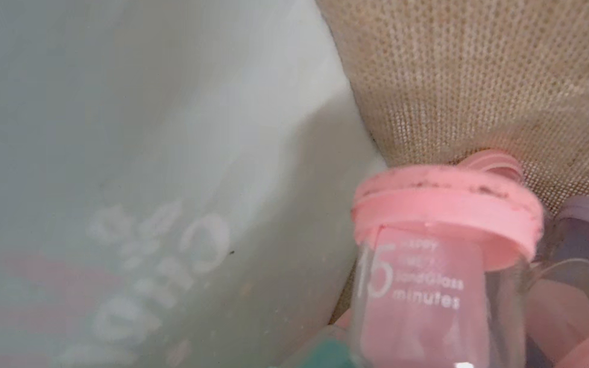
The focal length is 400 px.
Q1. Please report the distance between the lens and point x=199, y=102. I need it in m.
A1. around 0.080 meters

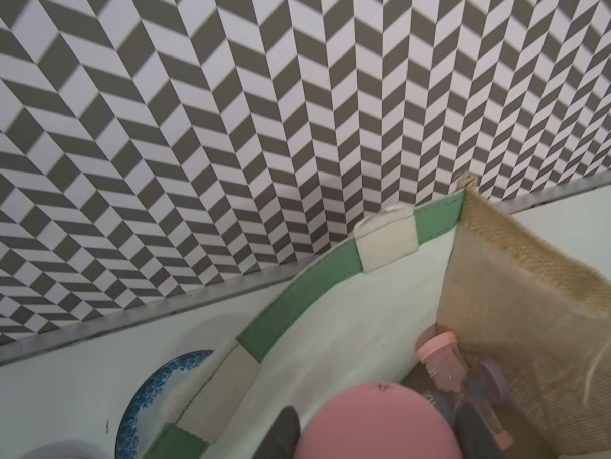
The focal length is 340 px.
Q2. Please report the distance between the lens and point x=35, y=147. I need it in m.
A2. around 0.298 meters

